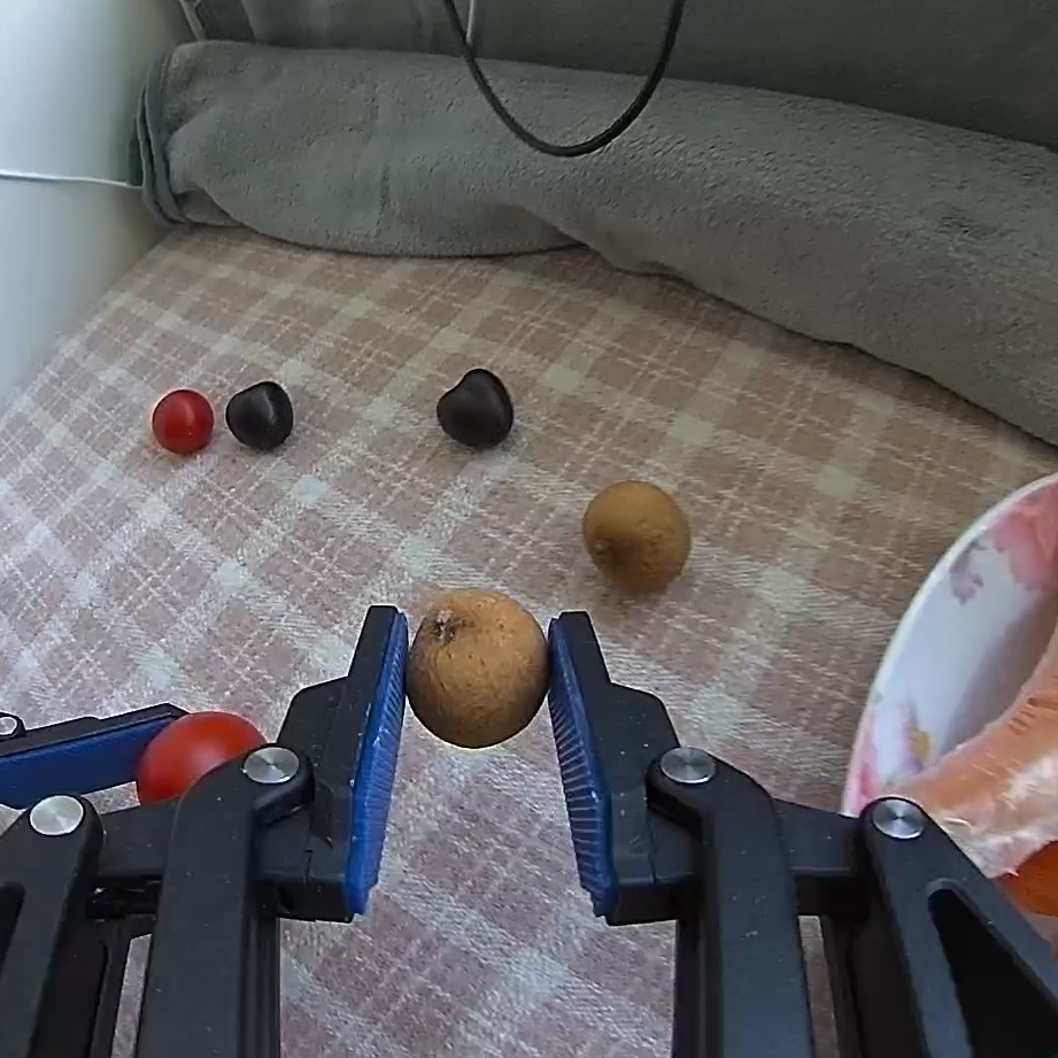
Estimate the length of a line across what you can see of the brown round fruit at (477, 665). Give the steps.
Real span ~ 2.8 cm
Edge pixels: (477, 588), (477, 748)
Span in pixels = 748 - 588 = 160 px
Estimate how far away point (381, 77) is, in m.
0.280
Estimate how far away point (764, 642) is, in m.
0.168
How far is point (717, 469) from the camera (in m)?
0.203
